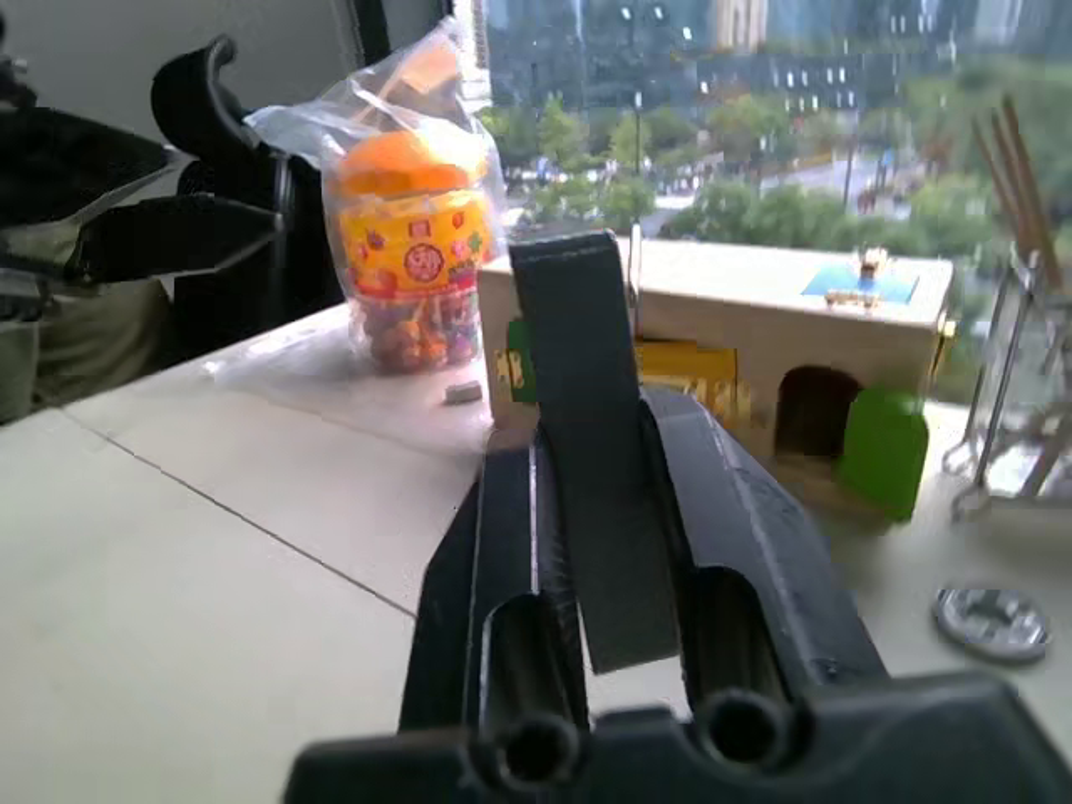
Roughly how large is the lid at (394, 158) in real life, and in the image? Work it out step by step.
Real size: about 12.4 cm
Edge pixels: (340, 164), (485, 150)
Apparent size = sqrt((485 - 340)^2 + (164 - 150)^2) = 146 px
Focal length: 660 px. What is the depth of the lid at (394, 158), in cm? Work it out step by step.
Distance from the camera = focal length * real size / apparent size = 660 * 12.4 / 146 = 56.1 cm
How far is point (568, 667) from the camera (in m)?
0.068
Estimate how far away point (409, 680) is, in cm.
6.5
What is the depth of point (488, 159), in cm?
59.6
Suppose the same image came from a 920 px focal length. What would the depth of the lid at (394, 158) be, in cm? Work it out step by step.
Distance from the camera = focal length * real size / apparent size = 920 * 12.4 / 146 = 78.1 cm
